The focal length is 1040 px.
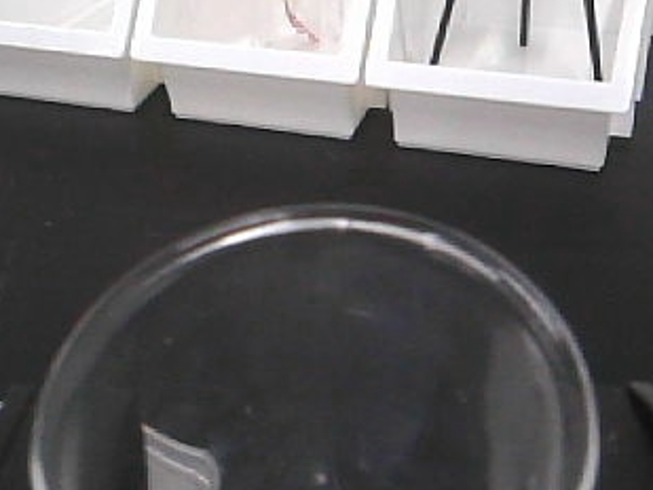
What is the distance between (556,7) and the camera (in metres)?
0.744

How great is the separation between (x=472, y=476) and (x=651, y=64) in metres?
0.671

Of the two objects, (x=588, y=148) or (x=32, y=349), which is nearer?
(x=32, y=349)

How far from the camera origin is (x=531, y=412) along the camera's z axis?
0.105m

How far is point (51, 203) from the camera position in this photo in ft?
2.048

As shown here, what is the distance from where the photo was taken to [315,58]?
62.7 cm

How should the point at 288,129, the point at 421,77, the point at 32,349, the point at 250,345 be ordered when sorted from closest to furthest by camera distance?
the point at 250,345 < the point at 32,349 < the point at 421,77 < the point at 288,129

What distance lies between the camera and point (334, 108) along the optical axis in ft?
2.143

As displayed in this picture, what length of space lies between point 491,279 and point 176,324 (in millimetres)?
35

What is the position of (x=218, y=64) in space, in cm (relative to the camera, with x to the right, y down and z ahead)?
(-6.7, -11.3, 64.5)

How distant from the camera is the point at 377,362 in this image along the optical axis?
123mm

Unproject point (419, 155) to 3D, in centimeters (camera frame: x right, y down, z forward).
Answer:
(5.8, -5.6, 64.8)

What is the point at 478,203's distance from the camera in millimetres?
602

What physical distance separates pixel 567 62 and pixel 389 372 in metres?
0.650

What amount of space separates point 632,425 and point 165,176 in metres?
0.556

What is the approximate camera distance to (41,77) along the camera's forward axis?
717 mm

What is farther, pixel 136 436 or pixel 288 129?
pixel 288 129
